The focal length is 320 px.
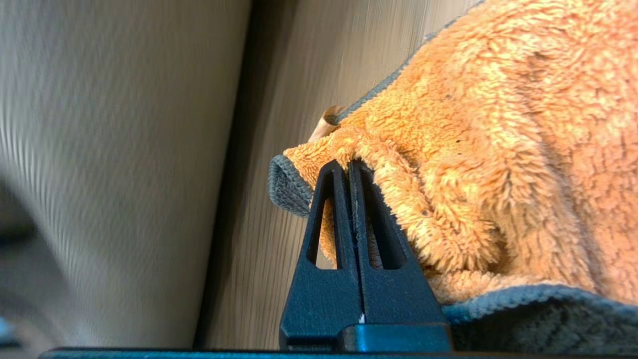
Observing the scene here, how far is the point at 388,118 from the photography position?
132 mm

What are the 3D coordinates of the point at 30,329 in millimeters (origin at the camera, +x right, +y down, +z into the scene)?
(-252, 125, 278)

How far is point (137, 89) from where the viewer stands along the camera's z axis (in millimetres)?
189

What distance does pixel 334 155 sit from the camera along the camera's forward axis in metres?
0.139

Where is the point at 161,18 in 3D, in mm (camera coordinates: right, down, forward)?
(-89, -93, 178)

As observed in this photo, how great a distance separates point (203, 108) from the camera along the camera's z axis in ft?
0.733

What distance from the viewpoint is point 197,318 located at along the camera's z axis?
12.87 inches

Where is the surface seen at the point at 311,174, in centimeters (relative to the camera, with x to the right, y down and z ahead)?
(-0.4, -0.4, 14.3)

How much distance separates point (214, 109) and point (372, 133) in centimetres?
14.1

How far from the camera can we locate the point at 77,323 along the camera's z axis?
0.275 metres

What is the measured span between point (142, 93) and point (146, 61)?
19 mm

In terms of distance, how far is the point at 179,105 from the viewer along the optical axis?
0.210m

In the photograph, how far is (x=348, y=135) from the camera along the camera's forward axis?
0.137 metres

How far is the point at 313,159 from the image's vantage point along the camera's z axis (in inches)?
5.66
